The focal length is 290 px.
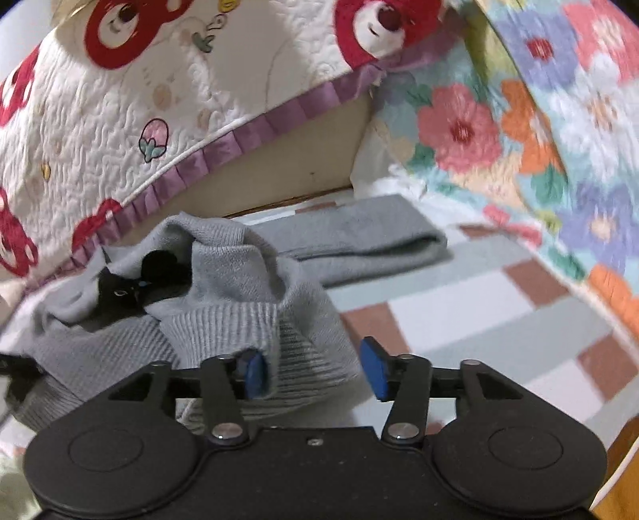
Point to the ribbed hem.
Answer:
(304, 360)

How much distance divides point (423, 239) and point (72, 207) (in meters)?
0.648

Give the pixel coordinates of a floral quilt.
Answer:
[559,140]

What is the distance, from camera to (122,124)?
390 mm

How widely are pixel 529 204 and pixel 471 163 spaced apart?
14.3cm

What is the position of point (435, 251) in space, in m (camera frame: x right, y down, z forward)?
(0.135, -0.029, 0.314)

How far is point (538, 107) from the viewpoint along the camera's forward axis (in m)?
0.284

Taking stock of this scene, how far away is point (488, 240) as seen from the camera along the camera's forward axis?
32.5 cm

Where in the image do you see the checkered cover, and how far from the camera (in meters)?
(499,320), 0.232 meters

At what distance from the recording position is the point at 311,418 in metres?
0.200

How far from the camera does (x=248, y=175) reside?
484 mm

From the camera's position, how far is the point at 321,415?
0.202 m

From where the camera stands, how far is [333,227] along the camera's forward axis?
1.285 feet

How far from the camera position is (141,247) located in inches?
9.54

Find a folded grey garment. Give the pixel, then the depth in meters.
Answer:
(360, 248), 0.336 meters

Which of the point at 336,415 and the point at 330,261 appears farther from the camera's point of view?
the point at 330,261

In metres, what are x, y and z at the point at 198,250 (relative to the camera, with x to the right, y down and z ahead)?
(-0.086, -0.020, 0.206)

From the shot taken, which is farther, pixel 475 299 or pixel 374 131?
pixel 374 131

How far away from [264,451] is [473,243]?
0.351m

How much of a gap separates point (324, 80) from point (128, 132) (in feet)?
1.133

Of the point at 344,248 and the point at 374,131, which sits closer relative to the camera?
the point at 344,248
